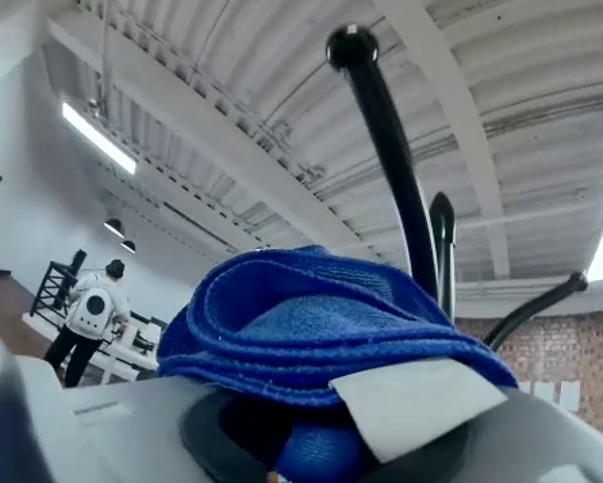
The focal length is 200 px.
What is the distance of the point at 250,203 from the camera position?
250.8 centimetres

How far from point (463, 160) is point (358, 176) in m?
0.769

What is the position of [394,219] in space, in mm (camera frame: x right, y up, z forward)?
(861, 212, 1785)

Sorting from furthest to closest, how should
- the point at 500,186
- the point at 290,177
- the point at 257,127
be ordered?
the point at 290,177, the point at 257,127, the point at 500,186

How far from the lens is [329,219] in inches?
78.91

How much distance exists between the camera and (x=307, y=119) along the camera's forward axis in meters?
1.299

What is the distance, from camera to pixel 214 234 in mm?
3189

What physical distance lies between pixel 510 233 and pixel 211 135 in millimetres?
2562

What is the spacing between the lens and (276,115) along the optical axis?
1.357 metres

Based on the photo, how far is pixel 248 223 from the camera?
9.892ft

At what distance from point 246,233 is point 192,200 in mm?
961

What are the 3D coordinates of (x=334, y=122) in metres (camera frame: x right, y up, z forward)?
(0.198, 0.787, 1.238)

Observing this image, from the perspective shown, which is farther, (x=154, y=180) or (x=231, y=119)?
(x=154, y=180)

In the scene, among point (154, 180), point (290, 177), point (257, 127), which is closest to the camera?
point (257, 127)

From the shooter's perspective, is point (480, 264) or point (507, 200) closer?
point (507, 200)

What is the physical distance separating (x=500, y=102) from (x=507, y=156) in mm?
359

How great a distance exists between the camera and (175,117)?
50.00 inches

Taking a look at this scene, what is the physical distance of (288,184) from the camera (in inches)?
69.93

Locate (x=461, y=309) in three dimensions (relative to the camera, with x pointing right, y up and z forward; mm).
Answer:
(1781, -757, 1797)

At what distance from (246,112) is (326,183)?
85.3cm

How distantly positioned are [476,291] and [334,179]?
176.8 centimetres

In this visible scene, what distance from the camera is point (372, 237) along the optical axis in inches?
84.84
